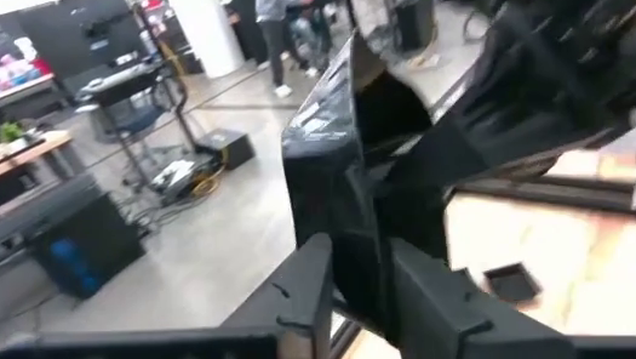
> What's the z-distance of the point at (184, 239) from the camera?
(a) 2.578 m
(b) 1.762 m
a
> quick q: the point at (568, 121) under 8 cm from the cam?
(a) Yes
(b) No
b
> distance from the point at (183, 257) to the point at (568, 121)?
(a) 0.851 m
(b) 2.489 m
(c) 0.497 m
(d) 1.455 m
b
